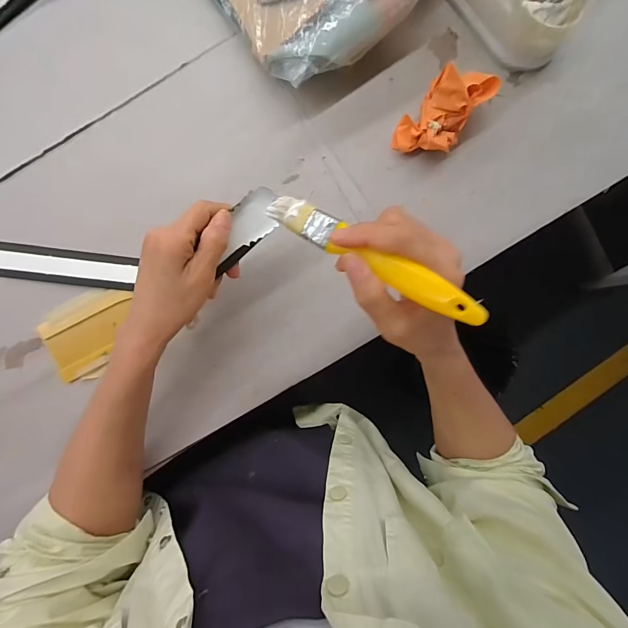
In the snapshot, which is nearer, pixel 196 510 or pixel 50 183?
pixel 196 510

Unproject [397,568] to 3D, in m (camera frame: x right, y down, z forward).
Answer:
(0.056, 0.173, 0.250)

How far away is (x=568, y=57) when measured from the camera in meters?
0.443

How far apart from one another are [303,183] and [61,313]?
0.285 meters

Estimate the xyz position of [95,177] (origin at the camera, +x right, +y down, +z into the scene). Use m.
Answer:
(-0.235, -0.148, 0.399)

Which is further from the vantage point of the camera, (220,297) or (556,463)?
(556,463)

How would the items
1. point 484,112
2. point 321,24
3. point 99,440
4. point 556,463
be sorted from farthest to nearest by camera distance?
point 556,463, point 484,112, point 321,24, point 99,440

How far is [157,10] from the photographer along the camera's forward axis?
402 millimetres

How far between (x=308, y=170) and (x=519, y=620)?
1.342 feet

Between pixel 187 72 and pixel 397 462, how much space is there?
46.2cm

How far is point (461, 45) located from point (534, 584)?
51.1 cm

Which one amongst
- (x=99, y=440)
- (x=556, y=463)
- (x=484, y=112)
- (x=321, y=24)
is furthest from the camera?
(x=556, y=463)

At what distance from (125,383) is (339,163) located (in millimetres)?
305

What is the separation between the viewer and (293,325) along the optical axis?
1.287 feet

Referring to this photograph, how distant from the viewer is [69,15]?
0.386 metres

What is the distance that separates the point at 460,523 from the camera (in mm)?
266

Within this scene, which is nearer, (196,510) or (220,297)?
(196,510)

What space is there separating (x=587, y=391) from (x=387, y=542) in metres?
1.384

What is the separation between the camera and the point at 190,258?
28.5 centimetres

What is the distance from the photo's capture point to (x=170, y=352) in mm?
379

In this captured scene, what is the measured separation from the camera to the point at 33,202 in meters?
0.388

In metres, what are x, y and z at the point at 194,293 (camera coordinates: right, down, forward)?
(-0.094, -0.016, 0.289)

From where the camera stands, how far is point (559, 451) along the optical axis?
1.427 meters
